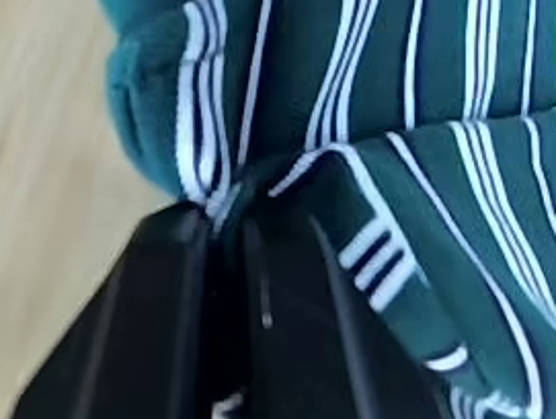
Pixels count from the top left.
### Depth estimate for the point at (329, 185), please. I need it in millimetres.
116 mm or so.

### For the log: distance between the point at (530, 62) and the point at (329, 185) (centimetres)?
That's roughly 9.9 cm.

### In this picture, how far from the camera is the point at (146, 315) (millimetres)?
About 67 mm from the camera.

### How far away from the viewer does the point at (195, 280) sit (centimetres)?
Roughly 7.2 cm from the viewpoint.

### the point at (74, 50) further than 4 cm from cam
Yes

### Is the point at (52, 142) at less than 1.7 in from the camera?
No

